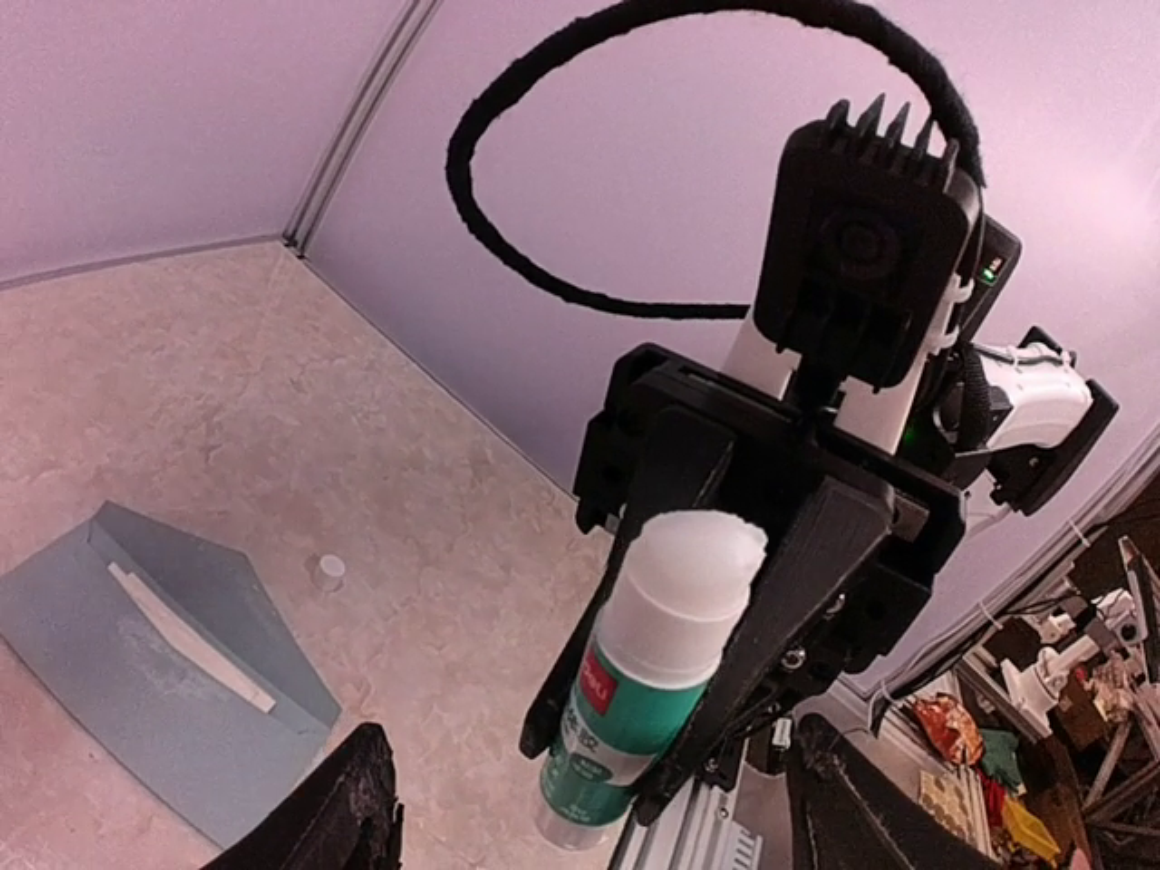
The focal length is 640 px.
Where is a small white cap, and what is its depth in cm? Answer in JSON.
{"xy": [678, 599], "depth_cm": 7.9}
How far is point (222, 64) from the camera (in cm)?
50.0
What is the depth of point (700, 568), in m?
0.079
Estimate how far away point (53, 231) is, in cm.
45.1
